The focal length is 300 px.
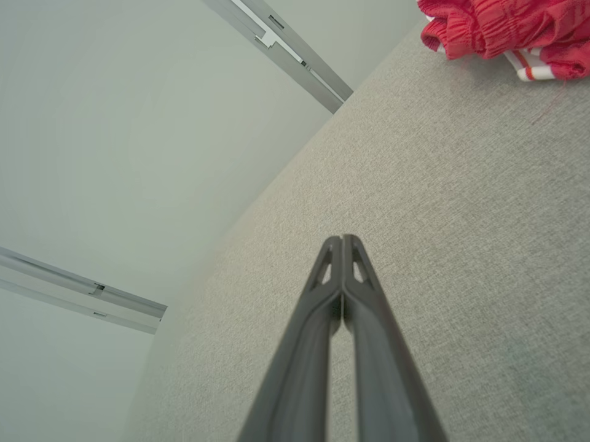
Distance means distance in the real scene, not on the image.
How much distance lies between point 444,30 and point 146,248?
3.448ft

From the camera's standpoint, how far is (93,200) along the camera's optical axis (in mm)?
924

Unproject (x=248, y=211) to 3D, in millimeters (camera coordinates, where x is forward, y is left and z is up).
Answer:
(562, 83, 17)

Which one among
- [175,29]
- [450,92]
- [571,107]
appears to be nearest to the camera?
[571,107]

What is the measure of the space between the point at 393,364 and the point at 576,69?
0.655ft

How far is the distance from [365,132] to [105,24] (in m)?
0.649

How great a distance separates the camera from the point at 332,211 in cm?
29.1

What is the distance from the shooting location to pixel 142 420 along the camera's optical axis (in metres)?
0.467

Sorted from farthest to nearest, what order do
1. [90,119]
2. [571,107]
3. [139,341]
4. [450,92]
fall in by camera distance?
1. [139,341]
2. [90,119]
3. [450,92]
4. [571,107]

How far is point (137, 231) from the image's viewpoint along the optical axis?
3.281 feet

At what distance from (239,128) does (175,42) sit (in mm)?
224

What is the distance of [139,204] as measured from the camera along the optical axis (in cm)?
93.3

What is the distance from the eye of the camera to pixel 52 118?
2.533ft

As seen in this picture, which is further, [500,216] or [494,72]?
[494,72]

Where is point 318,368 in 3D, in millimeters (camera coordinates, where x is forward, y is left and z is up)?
(63, -5, -31)

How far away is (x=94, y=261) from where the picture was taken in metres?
1.073

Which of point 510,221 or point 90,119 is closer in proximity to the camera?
point 510,221

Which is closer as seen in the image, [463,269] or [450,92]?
[463,269]

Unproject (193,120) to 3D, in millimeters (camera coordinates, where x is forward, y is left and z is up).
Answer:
(776, 248, 249)

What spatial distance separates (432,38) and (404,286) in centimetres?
20.7

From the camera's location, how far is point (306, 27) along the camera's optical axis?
644 millimetres

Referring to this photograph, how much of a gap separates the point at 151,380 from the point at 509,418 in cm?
54.6

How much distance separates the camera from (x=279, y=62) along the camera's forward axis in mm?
689
